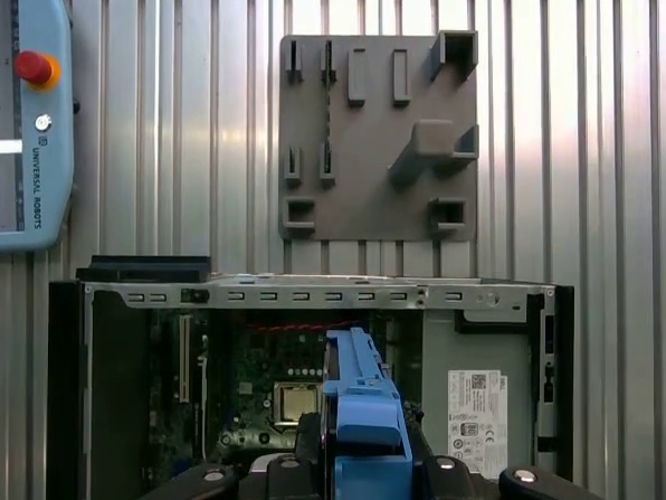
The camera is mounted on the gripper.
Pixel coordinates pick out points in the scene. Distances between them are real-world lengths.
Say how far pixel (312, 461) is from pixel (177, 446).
~39.6 centimetres

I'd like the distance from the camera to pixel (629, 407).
~46.8 centimetres

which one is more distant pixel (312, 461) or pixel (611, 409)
pixel (611, 409)

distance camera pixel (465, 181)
~46.9 centimetres

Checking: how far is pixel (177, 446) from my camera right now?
~44.6 centimetres

